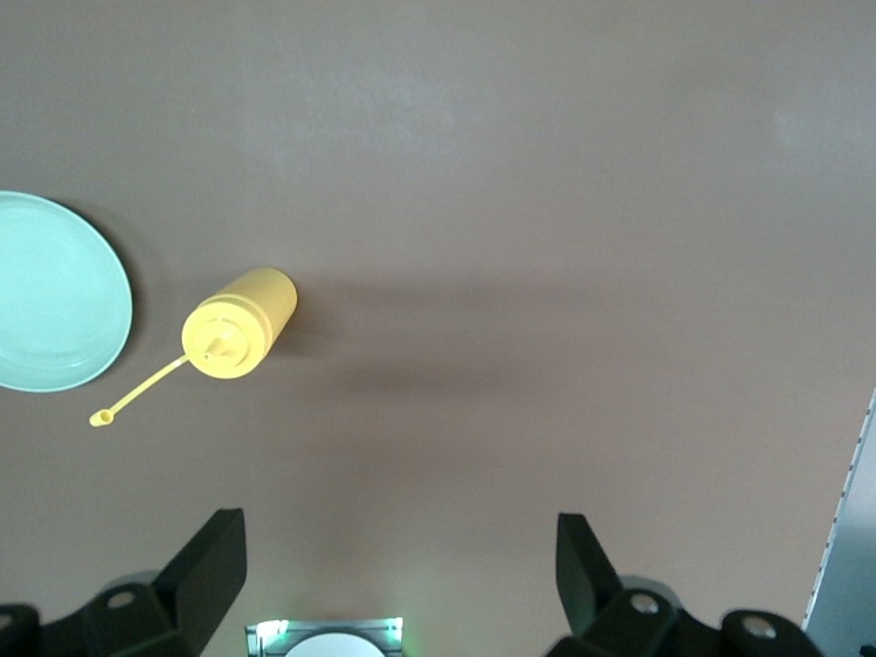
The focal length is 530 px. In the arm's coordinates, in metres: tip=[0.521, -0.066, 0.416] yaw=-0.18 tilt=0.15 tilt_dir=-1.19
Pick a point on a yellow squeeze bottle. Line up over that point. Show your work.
Yellow squeeze bottle: at (229, 334)
Spot straight below the gripper: (395, 292)
Gap right in the image ≈ -0.124 m
Gap up in the image ≈ 0.002 m
Image right, in the arm's axes = (cos(yaw), sin(yaw)) = (cos(-0.18), sin(-0.18)) = (0.984, -0.179)
Image up, in the arm's axes = (-sin(yaw), cos(yaw)) = (0.179, 0.984)
Move = gap right * image right + gap up * image up = -0.124 * (0.984, -0.179) + 0.002 * (0.179, 0.984) = (-0.122, 0.024) m
Goal = tip + move = (0.521, -0.066) + (-0.122, 0.024) = (0.399, -0.042) m
Distance to move = sqrt((-0.122)^2 + 0.024^2) = 0.124 m
Lined up before moving (within 0.02 m)? 0.124 >= 0.02, so no
